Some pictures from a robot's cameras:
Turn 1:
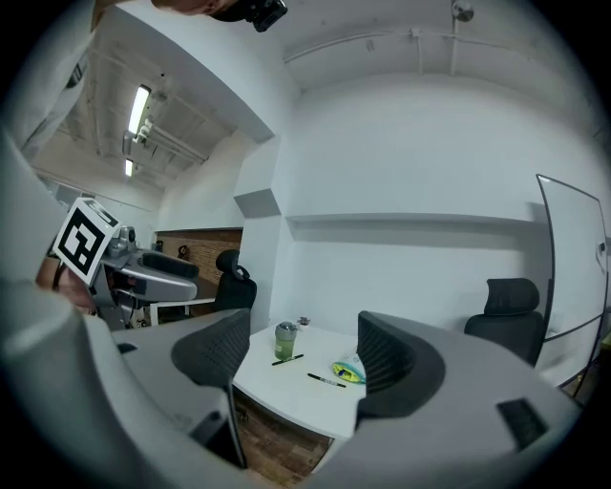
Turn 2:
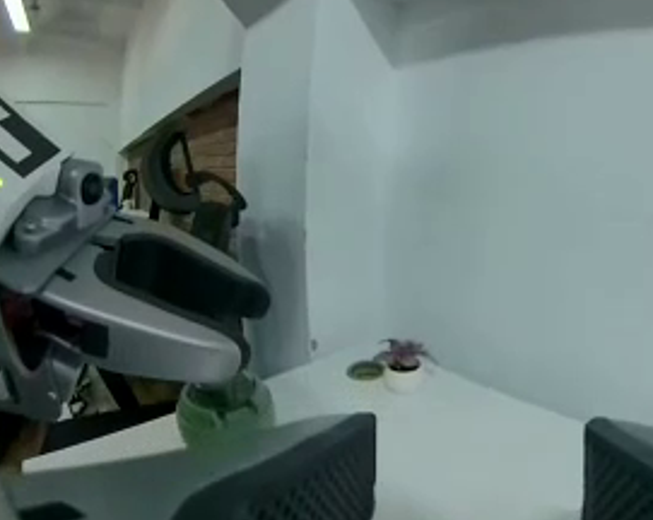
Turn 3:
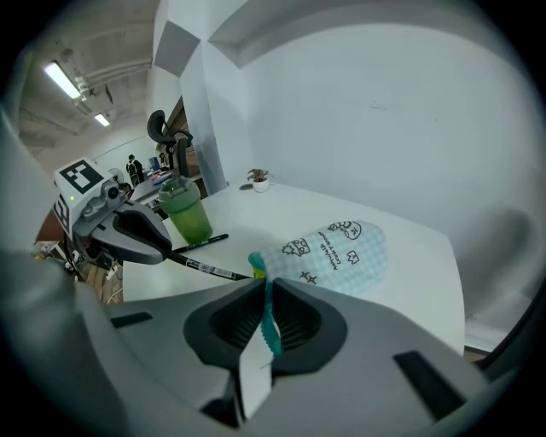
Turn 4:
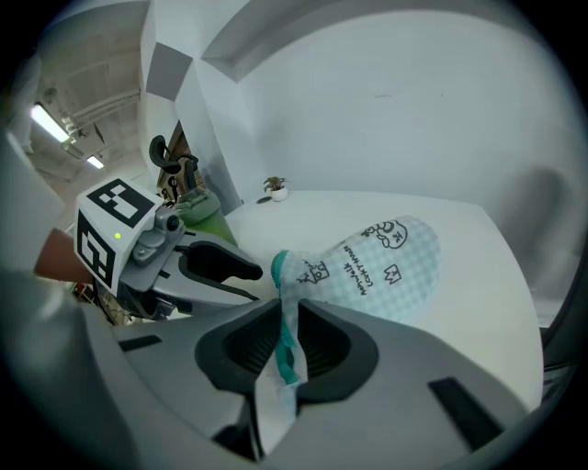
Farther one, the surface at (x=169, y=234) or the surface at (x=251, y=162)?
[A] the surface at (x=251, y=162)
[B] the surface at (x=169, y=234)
A
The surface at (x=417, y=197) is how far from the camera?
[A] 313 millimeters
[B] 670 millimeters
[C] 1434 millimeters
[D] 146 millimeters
A
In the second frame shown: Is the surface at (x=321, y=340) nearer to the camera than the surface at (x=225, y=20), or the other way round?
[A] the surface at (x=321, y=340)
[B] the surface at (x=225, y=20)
A
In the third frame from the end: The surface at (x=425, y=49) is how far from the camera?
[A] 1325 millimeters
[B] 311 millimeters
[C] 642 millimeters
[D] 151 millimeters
C
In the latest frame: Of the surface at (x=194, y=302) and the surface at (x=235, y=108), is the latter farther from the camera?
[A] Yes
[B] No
A
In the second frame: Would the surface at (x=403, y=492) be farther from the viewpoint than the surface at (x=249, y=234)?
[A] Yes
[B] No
B
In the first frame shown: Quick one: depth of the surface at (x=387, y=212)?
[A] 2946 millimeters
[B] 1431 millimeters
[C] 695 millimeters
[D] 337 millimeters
C
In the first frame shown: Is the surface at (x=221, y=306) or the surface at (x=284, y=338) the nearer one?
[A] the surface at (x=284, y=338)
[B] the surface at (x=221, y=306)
A
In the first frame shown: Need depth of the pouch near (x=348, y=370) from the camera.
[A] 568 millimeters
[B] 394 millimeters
B
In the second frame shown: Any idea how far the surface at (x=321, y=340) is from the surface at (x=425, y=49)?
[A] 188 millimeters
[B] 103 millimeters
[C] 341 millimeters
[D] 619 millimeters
D
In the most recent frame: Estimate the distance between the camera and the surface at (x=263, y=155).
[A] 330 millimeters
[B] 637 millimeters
B
